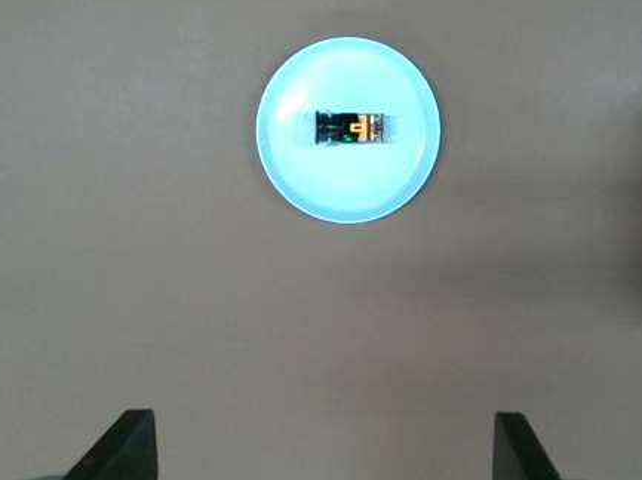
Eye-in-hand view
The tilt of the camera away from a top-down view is 11 deg.
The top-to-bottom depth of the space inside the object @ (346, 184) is 1.0 cm.
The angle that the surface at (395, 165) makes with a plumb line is 87 deg.
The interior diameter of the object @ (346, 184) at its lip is 17.1 cm.
